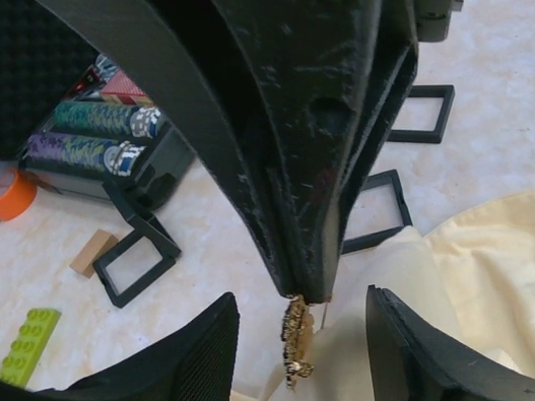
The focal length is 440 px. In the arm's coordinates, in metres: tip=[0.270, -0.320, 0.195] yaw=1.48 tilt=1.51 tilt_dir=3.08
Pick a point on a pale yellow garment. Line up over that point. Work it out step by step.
Pale yellow garment: at (522, 278)
Where the gripper would land: (306, 300)
Error right in the picture ≈ 0.095 m
Error up in the picture ≈ 0.085 m
Picture right, in the arm's axes = (cos(yaw), sin(yaw)) = (cos(1.48), sin(1.48)) = (0.091, 0.996)
Picture up, in the arm's axes = (-sin(yaw), cos(yaw)) = (-0.996, 0.091)
Move = error right × picture right + error up × picture up = 0.095 × (0.091, 0.996) + 0.085 × (-0.996, 0.091) = (-0.076, 0.102) m
Target = tip + move = (0.270, -0.320) + (-0.076, 0.102) = (0.194, -0.218) m
Length of the move = √((-0.076)² + 0.102²) = 0.127 m
Already lined up (within 0.02 m)? 0.127 ≥ 0.02, so no
